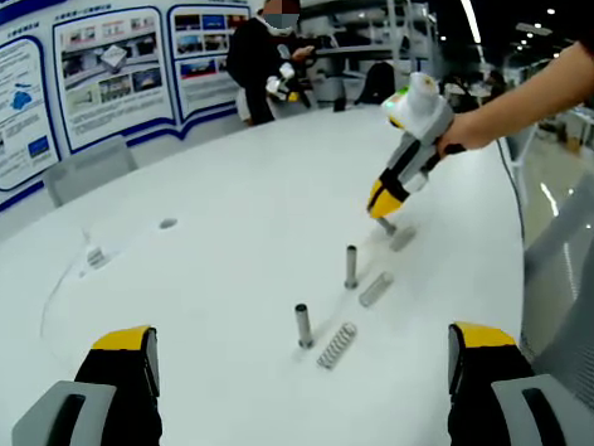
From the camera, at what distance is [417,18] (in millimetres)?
2173

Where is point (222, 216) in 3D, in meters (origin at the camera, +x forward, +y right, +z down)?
(0.512, -0.148, -0.013)

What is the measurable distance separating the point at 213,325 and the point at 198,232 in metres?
0.223

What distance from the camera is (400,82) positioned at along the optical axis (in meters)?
1.896

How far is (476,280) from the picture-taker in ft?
0.948

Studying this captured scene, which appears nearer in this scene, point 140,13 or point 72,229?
point 72,229

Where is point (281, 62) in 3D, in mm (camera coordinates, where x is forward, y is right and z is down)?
(1397, -97, -963)

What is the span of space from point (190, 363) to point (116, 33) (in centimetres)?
232.6

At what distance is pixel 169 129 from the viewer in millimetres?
2036

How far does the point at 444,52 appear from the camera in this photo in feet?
11.707

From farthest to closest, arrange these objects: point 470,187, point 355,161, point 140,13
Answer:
point 140,13 → point 355,161 → point 470,187

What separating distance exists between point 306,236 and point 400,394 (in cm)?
28.1

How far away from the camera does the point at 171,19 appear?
1612 millimetres

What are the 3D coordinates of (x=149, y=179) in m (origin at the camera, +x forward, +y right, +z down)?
(0.782, -0.493, -0.137)

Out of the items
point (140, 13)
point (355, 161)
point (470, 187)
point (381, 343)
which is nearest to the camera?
point (381, 343)

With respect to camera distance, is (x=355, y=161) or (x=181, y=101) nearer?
(x=355, y=161)

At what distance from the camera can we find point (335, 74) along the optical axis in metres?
2.484

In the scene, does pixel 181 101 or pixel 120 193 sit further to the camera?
pixel 181 101

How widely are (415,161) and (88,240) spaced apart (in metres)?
0.663

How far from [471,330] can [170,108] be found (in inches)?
96.40

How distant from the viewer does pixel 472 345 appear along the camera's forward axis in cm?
7.5

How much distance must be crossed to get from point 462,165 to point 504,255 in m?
0.395

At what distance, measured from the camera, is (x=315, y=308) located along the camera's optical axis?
299 millimetres
